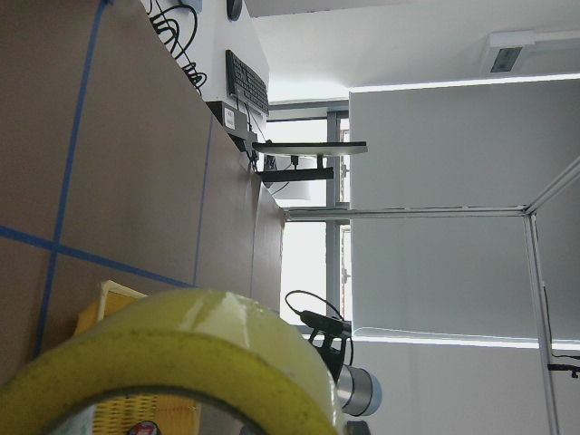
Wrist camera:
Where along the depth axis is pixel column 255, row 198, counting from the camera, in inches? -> ~51.3 inches
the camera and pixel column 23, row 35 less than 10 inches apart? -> Nope
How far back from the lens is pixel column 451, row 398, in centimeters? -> ~227.5 centimeters
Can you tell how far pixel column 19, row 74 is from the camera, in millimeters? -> ~444 millimeters
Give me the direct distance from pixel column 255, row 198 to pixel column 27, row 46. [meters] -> ~0.874 meters
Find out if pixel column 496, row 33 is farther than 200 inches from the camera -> Nope
